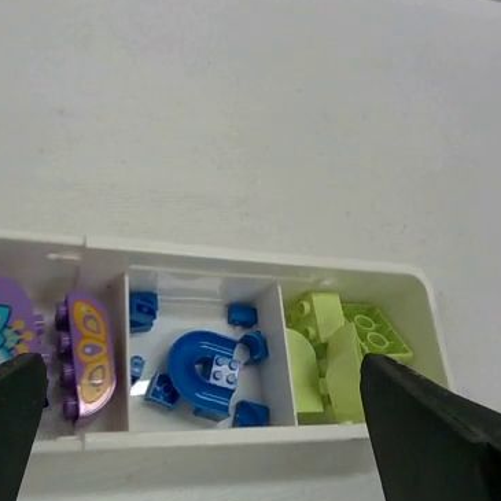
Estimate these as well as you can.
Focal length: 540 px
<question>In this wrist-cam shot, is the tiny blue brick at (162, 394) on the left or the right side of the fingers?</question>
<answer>left</answer>
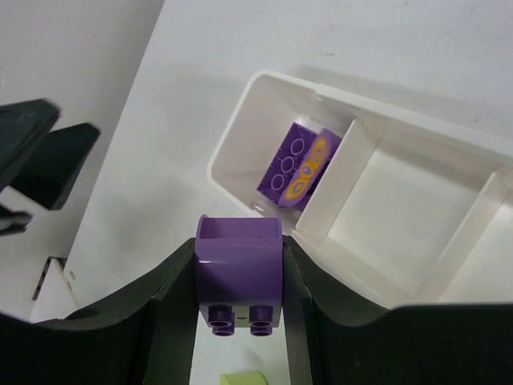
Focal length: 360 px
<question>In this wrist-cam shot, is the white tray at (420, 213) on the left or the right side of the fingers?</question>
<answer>right</answer>
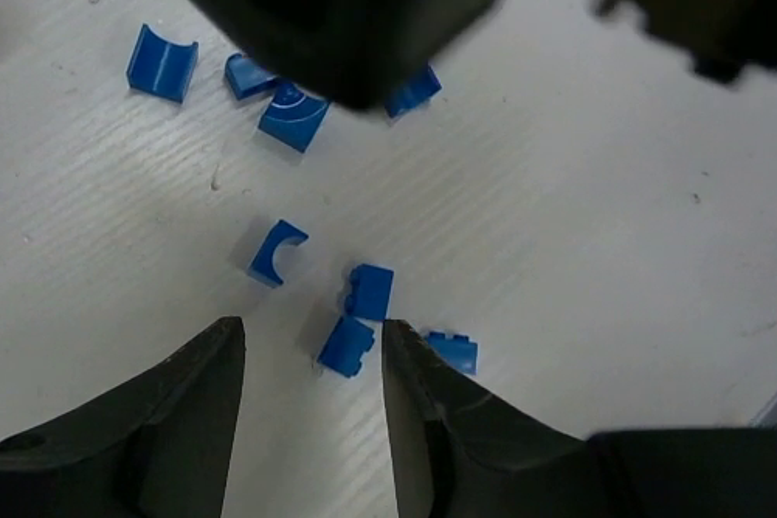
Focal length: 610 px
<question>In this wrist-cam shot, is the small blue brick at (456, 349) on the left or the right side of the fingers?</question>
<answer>right</answer>
